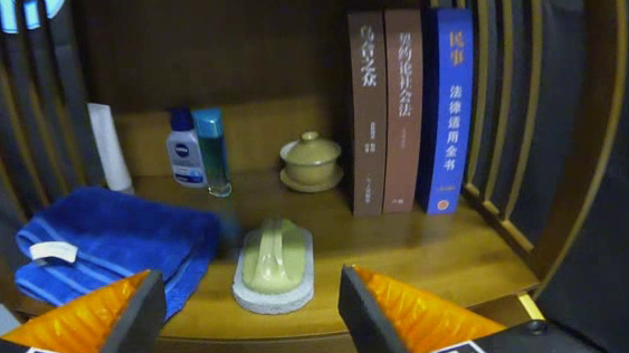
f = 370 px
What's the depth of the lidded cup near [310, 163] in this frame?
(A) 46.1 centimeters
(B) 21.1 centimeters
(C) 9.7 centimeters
A

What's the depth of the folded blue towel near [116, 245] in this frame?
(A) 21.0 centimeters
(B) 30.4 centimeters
B

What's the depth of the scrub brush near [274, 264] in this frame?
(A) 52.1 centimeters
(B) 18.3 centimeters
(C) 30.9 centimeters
C

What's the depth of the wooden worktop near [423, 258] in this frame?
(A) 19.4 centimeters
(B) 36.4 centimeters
B

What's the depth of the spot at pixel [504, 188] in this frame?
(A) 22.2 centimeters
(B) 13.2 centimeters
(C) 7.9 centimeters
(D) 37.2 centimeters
D

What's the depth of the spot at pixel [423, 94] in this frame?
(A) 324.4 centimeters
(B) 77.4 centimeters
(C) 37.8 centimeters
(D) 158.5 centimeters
C

